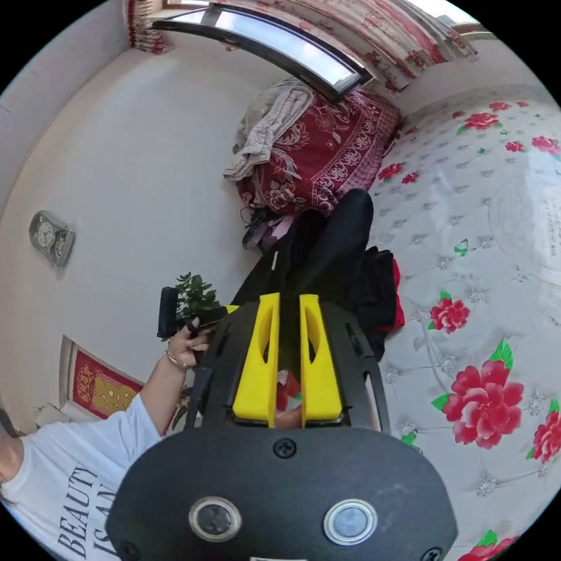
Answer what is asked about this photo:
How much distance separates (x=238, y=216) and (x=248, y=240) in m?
0.19

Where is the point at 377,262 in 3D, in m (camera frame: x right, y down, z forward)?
(0.248, -0.051, 0.456)

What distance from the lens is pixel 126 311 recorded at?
2.909 feet

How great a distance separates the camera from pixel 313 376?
67 millimetres

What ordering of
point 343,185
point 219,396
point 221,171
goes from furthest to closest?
point 221,171 → point 343,185 → point 219,396

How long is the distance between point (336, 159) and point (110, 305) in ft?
4.84

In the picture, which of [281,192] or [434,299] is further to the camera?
[281,192]

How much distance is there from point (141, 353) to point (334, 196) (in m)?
1.41

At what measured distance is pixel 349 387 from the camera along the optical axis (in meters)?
0.06

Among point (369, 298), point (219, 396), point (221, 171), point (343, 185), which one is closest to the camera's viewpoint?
point (219, 396)

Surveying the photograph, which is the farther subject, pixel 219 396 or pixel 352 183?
pixel 352 183

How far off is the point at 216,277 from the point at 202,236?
0.27 m

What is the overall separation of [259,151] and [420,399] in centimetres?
105.5

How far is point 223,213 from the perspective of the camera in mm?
1159

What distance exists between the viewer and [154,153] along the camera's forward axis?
842 mm

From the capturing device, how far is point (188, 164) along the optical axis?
3.202 ft

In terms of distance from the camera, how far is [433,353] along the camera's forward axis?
26.2cm

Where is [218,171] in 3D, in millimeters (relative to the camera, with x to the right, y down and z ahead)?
(-392, -712, 1095)

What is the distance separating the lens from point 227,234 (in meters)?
1.19

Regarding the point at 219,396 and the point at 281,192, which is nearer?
the point at 219,396

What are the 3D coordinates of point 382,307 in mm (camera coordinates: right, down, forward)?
(219, 53, 374)

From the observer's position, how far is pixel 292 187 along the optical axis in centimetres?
85.0

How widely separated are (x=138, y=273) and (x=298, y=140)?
3.686 feet
